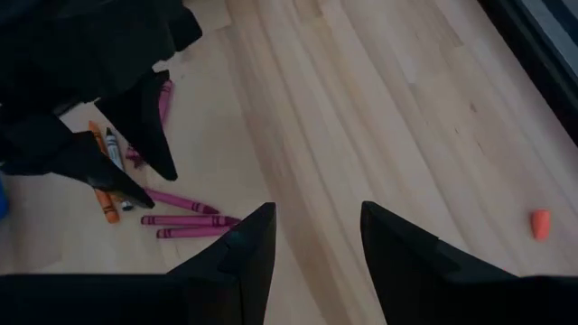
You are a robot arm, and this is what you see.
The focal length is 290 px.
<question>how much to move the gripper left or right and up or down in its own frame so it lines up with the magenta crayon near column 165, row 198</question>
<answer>Left: 12.9 cm, then down: 7.1 cm.</answer>
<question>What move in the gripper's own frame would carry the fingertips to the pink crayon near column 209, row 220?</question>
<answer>Left: 8.5 cm, then down: 8.6 cm, then forward: 13.3 cm.</answer>
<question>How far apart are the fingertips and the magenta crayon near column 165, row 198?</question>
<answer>20.9 cm.</answer>
